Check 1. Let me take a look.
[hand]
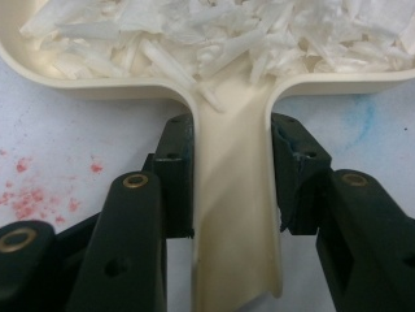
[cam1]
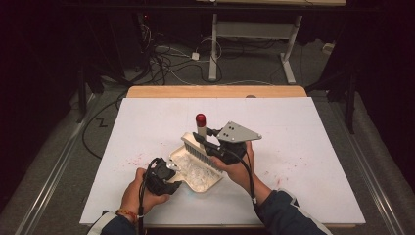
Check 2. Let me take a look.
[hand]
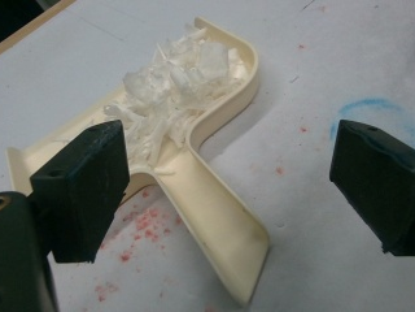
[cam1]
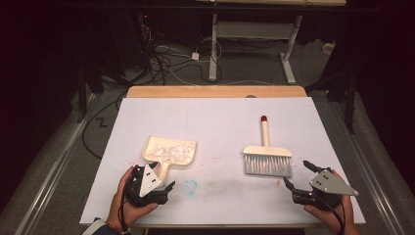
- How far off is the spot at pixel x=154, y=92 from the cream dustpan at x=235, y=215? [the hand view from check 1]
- about 50 millimeters
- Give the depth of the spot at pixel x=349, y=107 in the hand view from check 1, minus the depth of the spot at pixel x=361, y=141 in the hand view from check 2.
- 30 millimeters
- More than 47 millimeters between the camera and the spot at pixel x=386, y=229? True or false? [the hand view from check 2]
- true
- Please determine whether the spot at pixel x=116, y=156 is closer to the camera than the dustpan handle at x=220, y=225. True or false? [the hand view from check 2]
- true
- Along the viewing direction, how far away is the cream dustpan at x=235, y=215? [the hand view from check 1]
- about 94 millimeters
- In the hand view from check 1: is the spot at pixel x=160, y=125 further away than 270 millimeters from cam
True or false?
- false
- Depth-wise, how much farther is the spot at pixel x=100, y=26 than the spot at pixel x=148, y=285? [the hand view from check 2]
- about 166 millimeters
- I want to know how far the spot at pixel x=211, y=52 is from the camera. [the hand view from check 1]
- about 101 millimeters
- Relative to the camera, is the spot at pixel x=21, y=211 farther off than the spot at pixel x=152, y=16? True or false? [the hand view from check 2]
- false
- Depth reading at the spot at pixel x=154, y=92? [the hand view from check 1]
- about 97 millimeters
